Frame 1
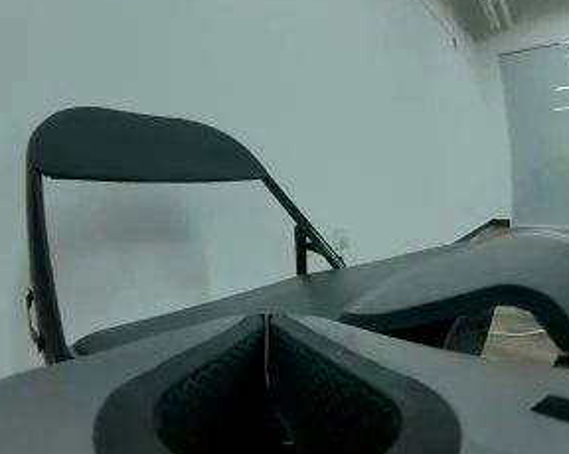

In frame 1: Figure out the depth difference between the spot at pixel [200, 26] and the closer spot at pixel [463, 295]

The front-to-back separation from the spot at pixel [463, 295] back to the spot at pixel [200, 26] is 0.618 m.

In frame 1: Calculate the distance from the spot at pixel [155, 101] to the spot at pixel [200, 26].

Straight-line distance, the spot at pixel [155, 101] to the spot at pixel [200, 26]: 0.290 m.

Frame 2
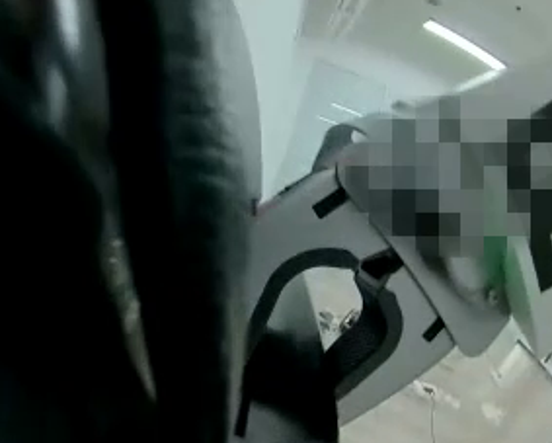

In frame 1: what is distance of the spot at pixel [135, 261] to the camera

Along the camera's viewing axis, the spot at pixel [135, 261] is 0.719 m out.

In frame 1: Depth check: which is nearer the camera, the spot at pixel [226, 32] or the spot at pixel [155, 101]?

Of the spot at pixel [155, 101] and the spot at pixel [226, 32], the one nearer the lens is the spot at pixel [155, 101].

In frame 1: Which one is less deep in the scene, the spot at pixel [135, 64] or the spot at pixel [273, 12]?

Of the spot at pixel [135, 64] and the spot at pixel [273, 12], the shallower in depth is the spot at pixel [135, 64].

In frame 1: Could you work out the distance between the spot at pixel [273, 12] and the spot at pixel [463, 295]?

The 3D distance between the spot at pixel [273, 12] and the spot at pixel [463, 295] comes to 1.148 m.

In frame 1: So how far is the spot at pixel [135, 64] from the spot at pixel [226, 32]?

The spot at pixel [226, 32] lies at a distance from the spot at pixel [135, 64] of about 0.333 m.

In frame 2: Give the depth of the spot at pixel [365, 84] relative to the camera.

The distance between the lens and the spot at pixel [365, 84] is 4.294 m.

